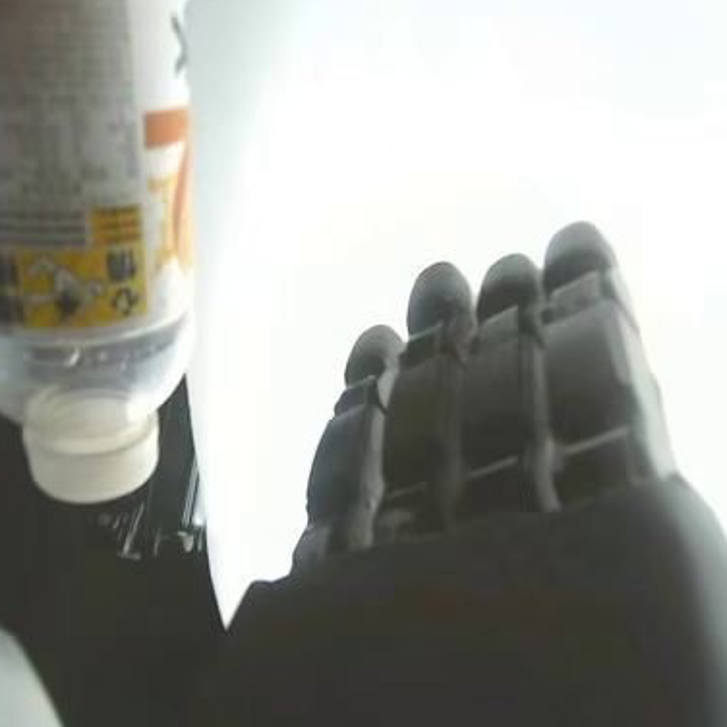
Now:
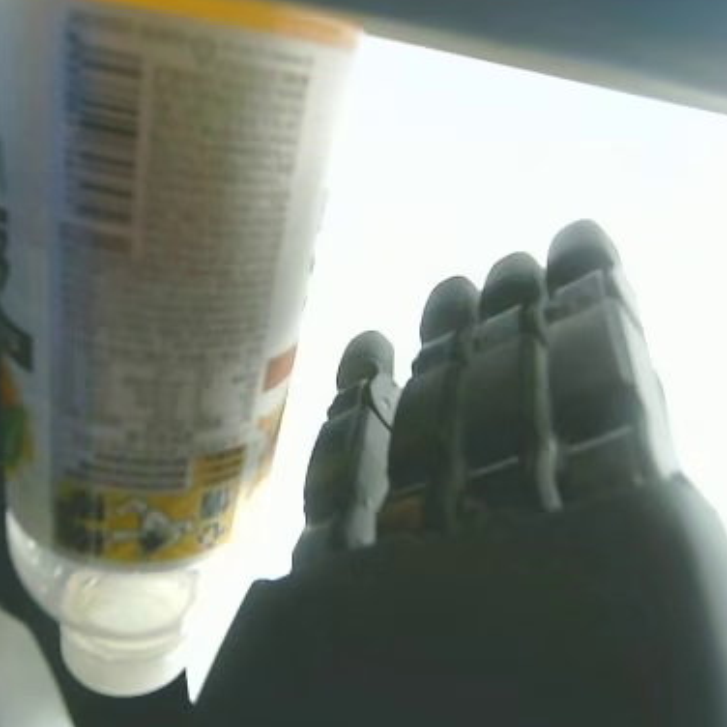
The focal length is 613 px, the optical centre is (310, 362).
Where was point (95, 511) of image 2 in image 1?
[10, 275]
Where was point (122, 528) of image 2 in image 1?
[37, 291]
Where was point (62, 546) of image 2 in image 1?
out of view
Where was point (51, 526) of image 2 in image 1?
out of view
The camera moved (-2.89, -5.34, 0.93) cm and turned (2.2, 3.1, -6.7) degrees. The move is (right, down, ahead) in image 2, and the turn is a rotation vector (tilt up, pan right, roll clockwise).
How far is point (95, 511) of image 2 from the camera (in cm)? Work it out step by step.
Match in image 1: (10, 275)
Lens distortion: small
With the camera's turn undone = (10, 275) rotated by (-2.2, -3.1, 6.7) degrees = (-19, 260)
Parallax in y = 260 − 511 = -251 px
Pixels from centre = 260 − 362 = -102 px
Depth = (focal length × move down − pixels from centre × move ahead) / parallax = (613 × (-5.34) − (-102) × 0.93) / (-251) = (-3273.42 − (-94.86)) / (-251) = -3178.56 / (-251) = 12.7 cm
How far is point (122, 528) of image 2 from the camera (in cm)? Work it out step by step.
Match in image 1: (37, 291)
Lens distortion: small
With the camera's turn undone = (37, 291) rotated by (-2.2, -3.1, 6.7) degrees = (7, 279)
Parallax in y = 279 − 528 = -249 px
Pixels from centre = 279 − 362 = -83 px
Depth = (focal length × move down − pixels from centre × move ahead) / parallax = (613 × (-5.34) − (-83) × 0.93) / (-249) = (-3273.42 − (-77.19)) / (-249) = -3196.23 / (-249) = 12.8 cm
